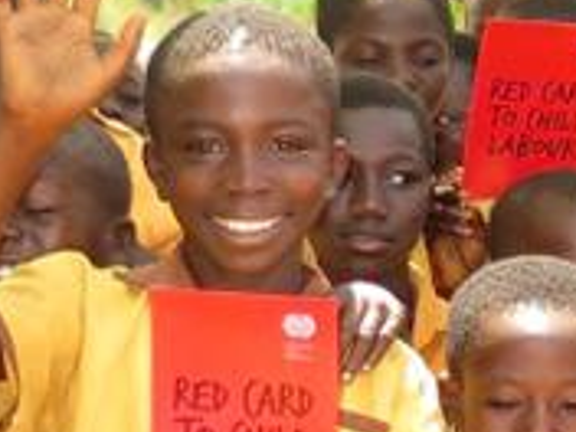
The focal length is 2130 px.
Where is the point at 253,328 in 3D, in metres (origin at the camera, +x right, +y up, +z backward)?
(-0.04, -0.14, -2.60)

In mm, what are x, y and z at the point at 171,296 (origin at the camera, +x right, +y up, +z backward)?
(-139, -97, -2602)

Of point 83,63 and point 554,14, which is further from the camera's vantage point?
point 554,14

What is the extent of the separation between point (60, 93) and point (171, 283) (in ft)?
1.17

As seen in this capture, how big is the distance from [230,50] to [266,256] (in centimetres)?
27

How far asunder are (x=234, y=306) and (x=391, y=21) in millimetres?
1997

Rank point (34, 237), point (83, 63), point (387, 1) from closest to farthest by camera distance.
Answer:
1. point (83, 63)
2. point (34, 237)
3. point (387, 1)

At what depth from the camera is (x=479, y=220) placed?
405 centimetres

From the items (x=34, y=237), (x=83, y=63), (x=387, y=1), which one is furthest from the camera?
(x=387, y=1)

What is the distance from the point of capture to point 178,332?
2.62 meters

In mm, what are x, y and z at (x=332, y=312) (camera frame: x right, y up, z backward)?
(53, -115, -2556)

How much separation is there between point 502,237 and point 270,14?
894 mm

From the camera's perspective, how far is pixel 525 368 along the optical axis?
8.98 feet

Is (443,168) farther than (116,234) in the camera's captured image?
Yes

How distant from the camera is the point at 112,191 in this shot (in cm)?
354

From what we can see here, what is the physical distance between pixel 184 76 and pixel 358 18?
177 cm

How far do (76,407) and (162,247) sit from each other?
114 centimetres

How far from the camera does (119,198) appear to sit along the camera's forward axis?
3.57 m

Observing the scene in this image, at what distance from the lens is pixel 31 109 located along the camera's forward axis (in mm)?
2564

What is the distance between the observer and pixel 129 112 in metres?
4.32

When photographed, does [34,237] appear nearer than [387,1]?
Yes

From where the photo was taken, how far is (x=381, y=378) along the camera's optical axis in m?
2.78

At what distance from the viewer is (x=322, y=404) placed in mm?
2601
